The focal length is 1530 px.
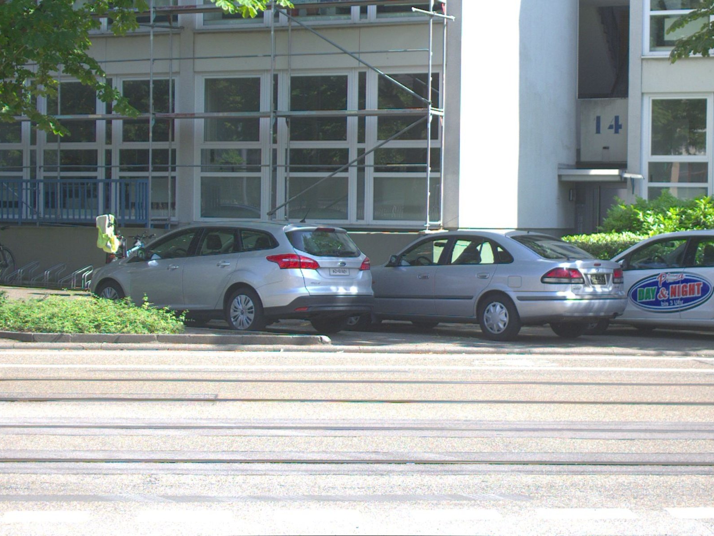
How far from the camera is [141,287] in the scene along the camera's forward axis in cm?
2087

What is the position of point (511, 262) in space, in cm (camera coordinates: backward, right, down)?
(-1953, 197, -6)

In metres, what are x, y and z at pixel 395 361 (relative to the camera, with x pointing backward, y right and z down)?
(-16.96, 0.43, 1.03)

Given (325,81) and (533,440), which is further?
(325,81)

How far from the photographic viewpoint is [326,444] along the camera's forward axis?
1044 centimetres

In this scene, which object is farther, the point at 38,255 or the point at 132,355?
the point at 38,255

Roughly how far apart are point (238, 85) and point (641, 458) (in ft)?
71.3

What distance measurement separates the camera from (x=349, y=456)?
32.9 feet

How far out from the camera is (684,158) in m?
33.1

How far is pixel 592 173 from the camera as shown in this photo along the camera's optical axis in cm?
3331

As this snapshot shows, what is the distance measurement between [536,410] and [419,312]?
8.37 meters

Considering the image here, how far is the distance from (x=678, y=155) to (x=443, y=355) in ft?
62.8

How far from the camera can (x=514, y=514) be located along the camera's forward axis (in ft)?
27.3

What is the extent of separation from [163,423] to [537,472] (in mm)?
3104

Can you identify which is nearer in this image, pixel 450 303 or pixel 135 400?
pixel 135 400

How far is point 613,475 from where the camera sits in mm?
9295

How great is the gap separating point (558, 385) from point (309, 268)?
5.54 metres

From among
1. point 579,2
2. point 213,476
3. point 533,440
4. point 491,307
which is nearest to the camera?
point 213,476

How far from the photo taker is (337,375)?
15073mm

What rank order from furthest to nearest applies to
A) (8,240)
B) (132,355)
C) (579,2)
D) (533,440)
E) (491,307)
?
(579,2) > (8,240) > (491,307) > (132,355) > (533,440)

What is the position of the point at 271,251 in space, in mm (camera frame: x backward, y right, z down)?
(-19455, -1082, -206)

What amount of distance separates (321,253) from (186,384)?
5917 mm

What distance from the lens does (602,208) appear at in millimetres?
34678
